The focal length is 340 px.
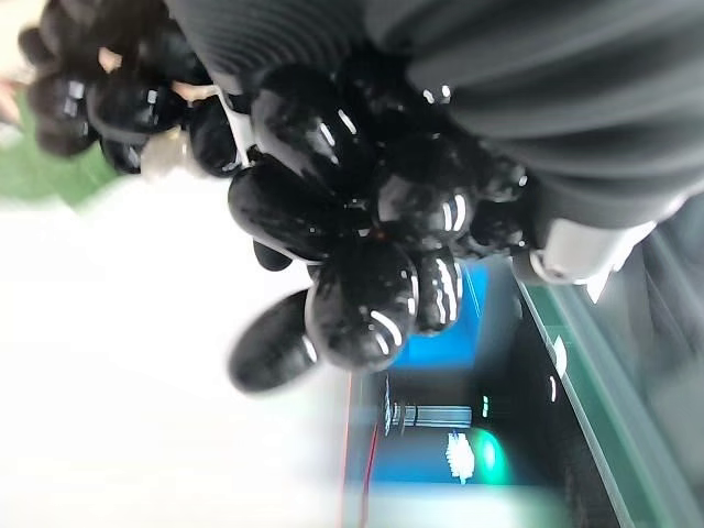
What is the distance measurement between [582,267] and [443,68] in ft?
0.192

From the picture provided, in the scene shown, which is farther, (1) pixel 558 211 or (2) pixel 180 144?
(2) pixel 180 144

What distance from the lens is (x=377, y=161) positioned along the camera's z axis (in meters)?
0.077

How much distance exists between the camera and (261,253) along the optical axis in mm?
110

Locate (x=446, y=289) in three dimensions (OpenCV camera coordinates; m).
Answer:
(0.022, 0.002, 0.087)

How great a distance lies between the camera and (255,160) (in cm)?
8.7

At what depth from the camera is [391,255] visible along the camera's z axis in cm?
7.5

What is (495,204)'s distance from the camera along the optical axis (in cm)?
8.7

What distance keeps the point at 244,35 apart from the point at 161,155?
66 mm

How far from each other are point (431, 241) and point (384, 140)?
0.082 feet

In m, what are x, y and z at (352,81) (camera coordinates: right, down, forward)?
(-0.001, -0.041, 0.070)

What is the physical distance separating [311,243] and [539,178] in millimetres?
53

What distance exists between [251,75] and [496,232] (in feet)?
0.225

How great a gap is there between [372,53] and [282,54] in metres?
0.018

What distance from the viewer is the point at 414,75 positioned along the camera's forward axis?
62 mm

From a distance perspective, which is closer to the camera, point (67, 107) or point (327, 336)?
point (327, 336)

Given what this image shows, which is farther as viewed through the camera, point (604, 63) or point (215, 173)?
point (215, 173)

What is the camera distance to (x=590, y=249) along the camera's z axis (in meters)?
0.077

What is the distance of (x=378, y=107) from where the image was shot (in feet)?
0.232

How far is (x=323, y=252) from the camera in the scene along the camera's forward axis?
0.288 ft

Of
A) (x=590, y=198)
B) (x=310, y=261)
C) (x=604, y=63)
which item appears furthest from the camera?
(x=310, y=261)

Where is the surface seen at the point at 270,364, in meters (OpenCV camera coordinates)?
(-0.022, 0.021, 0.086)

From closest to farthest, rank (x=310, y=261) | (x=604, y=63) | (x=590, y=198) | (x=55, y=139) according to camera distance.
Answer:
(x=604, y=63)
(x=590, y=198)
(x=310, y=261)
(x=55, y=139)
